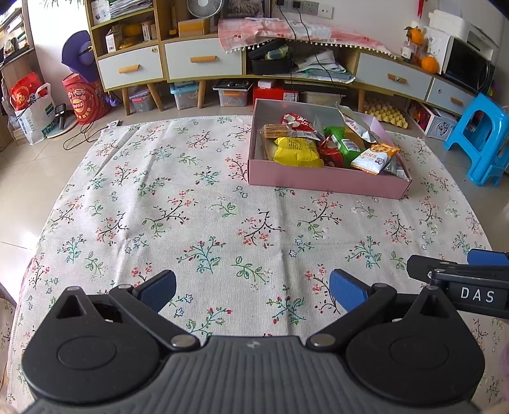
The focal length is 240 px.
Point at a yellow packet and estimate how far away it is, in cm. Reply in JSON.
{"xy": [297, 153], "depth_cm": 27.9}
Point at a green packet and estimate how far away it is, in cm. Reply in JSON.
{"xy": [342, 141], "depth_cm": 33.8}
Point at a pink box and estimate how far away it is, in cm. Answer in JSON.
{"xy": [324, 179], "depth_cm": 31.3}
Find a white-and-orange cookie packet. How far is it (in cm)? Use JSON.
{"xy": [375, 157], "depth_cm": 29.5}
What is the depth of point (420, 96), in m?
0.93
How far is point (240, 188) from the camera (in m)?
0.33
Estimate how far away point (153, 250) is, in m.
0.26
